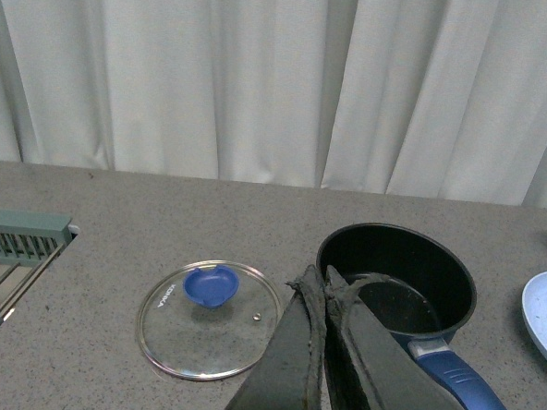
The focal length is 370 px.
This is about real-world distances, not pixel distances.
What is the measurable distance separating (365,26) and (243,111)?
0.775 ft

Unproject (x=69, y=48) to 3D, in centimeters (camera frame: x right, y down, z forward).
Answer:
(-33.1, -25.5, 60.6)

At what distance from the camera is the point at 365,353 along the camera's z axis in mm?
67

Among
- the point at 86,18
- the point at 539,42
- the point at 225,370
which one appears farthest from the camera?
the point at 86,18

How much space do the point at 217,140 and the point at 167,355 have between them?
404 mm

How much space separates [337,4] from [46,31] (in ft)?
1.493

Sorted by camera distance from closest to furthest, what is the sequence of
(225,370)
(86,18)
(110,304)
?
(225,370)
(110,304)
(86,18)

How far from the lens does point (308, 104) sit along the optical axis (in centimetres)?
61.0

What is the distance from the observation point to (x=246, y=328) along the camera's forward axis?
42.3cm

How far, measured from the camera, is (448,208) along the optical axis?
67.3 centimetres

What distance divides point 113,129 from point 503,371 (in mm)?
693

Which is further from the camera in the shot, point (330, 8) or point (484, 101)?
point (484, 101)

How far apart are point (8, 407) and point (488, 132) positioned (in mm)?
743

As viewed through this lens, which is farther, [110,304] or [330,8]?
[330,8]

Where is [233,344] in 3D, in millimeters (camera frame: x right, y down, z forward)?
(-44, 154, 403)

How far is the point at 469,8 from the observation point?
0.512 metres

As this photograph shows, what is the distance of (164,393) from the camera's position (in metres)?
0.355

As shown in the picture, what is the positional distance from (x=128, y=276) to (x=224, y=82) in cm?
34.5

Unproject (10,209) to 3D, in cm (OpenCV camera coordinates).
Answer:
(-42.8, 0.7, 60.5)

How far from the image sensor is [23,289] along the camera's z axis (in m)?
0.492

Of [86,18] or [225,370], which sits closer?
[225,370]

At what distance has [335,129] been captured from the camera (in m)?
0.620

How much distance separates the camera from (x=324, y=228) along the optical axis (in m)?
0.598
